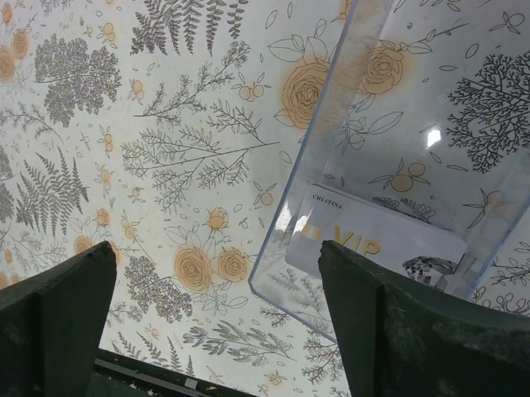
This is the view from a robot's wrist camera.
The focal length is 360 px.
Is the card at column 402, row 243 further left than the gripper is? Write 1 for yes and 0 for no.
0
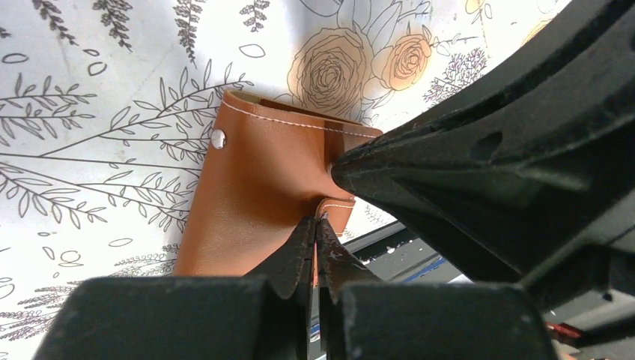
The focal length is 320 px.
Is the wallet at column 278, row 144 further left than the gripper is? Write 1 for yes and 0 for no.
1
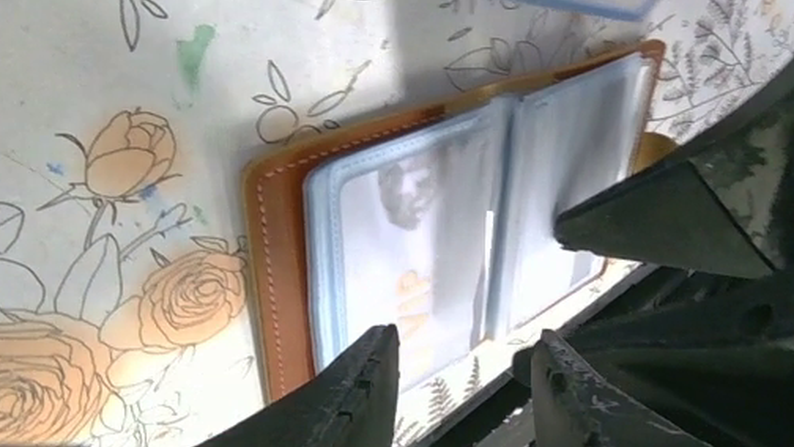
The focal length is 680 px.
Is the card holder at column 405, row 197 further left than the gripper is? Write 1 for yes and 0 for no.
1
